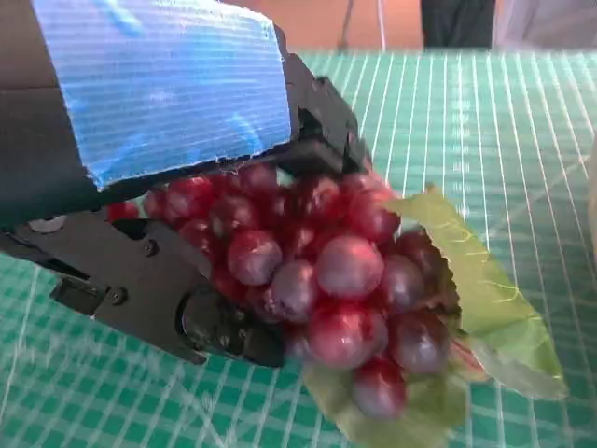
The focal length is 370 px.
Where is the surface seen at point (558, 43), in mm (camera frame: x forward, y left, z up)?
(1552, -1118, 783)

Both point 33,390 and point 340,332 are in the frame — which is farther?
point 33,390

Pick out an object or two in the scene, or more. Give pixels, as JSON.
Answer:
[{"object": "grapes", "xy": [326, 281]}]

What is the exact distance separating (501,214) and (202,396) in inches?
5.97

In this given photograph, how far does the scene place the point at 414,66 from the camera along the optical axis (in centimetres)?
27.1

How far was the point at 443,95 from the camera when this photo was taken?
0.789ft

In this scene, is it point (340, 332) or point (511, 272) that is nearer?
point (340, 332)

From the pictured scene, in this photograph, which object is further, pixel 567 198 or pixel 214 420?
pixel 567 198

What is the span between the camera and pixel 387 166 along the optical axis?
0.201m

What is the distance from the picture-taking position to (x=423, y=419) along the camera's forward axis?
114mm

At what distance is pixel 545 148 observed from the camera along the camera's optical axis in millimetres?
197

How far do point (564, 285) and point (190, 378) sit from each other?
0.494 ft

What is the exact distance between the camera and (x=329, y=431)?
11.9 cm

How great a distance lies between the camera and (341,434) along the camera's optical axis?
11.8 centimetres

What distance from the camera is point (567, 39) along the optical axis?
1.517m

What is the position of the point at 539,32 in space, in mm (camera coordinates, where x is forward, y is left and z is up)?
(1601, -1071, 858)

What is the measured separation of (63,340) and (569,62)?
34.6 centimetres

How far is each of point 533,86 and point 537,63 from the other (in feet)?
0.108
